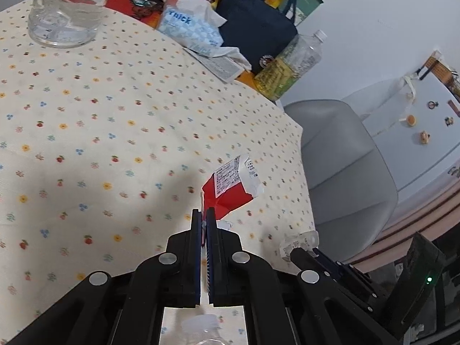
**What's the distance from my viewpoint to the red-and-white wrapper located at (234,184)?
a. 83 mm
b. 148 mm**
b

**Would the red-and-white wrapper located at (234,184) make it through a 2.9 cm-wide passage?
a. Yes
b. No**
b

